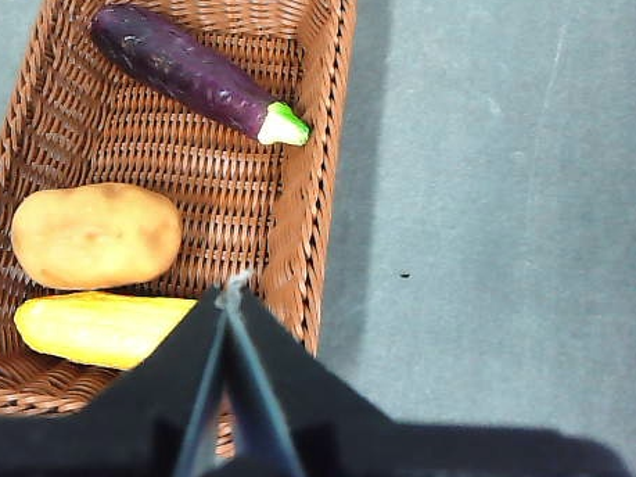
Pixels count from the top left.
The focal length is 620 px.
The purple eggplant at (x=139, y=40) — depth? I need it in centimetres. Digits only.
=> 38.6
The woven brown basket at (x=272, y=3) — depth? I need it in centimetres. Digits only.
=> 40.7
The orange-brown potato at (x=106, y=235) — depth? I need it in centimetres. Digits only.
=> 31.9
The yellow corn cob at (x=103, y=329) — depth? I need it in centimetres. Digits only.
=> 32.0
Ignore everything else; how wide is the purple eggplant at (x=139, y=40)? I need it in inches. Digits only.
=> 1.5
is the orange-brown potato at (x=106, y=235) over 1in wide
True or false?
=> true
